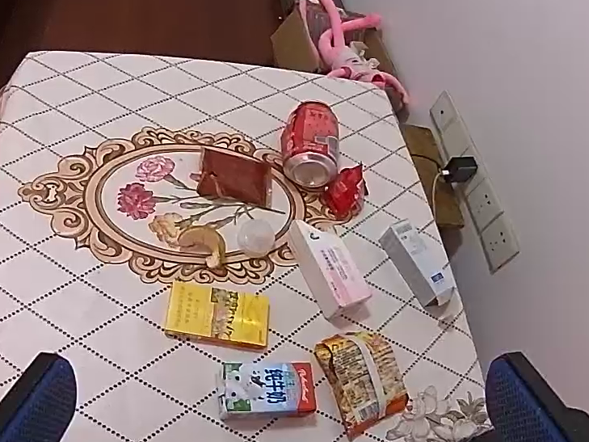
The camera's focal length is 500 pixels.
Let's figure out how wide the tipped red can located at <311, 142> is. A rough figure will do.

Edge to edge, the tipped red can located at <311, 142> spans 0.06 meters.

